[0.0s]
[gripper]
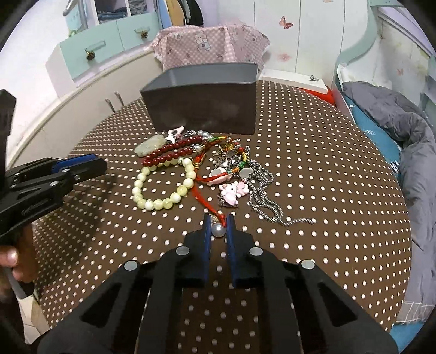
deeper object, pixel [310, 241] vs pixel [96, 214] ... pixel [96, 214]
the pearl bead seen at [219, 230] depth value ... 12 cm
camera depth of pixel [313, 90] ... 102 cm
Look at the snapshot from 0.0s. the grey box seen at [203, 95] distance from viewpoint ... 17 cm
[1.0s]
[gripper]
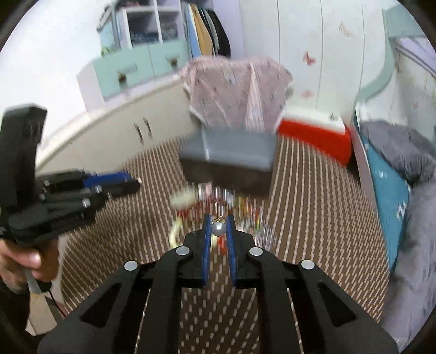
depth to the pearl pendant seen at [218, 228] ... 11 cm
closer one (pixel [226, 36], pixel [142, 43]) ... pixel [142, 43]
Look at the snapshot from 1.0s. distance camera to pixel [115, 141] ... 70 cm
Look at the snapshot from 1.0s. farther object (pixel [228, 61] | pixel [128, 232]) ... pixel [228, 61]
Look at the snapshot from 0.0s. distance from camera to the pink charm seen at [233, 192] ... 14 cm
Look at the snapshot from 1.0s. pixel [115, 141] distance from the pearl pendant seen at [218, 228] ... 80 cm
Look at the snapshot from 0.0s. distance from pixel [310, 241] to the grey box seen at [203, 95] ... 17 cm
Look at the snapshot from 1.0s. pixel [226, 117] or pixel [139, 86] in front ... pixel [139, 86]
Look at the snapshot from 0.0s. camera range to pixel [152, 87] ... 19 cm
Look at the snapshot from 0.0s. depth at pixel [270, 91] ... 27 cm
